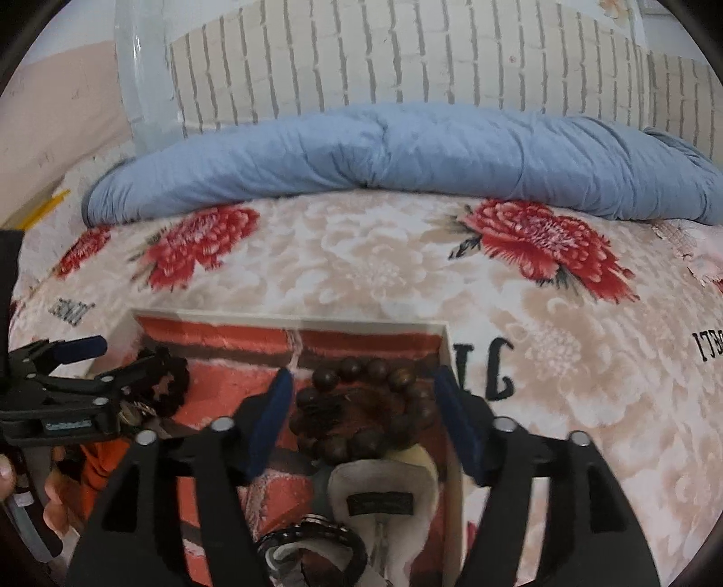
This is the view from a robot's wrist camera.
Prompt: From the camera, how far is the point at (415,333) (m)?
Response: The depth of the point at (415,333) is 0.208 m.

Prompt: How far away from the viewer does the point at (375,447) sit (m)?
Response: The distance from the camera to the point at (375,447) is 0.121 m.

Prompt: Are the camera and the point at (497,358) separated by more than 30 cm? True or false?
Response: false

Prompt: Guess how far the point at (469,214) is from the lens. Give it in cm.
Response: In this image, the depth of the point at (469,214) is roughly 40.4 cm.

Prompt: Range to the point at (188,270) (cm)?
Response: The point at (188,270) lies at roughly 35.1 cm from the camera.

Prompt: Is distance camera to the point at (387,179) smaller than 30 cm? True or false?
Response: false

